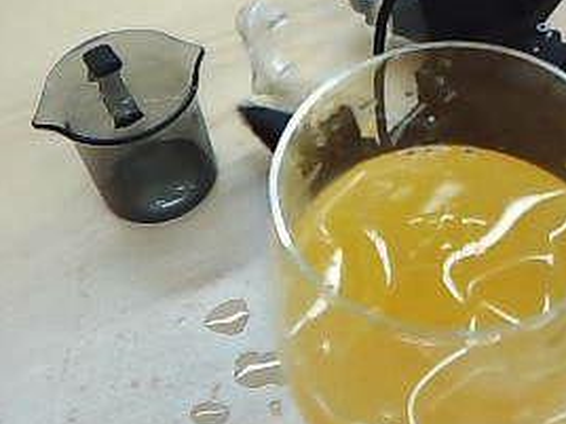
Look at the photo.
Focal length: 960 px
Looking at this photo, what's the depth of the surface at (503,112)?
21.4cm
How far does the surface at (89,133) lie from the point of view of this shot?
39.9cm
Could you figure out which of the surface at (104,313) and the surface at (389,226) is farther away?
the surface at (104,313)
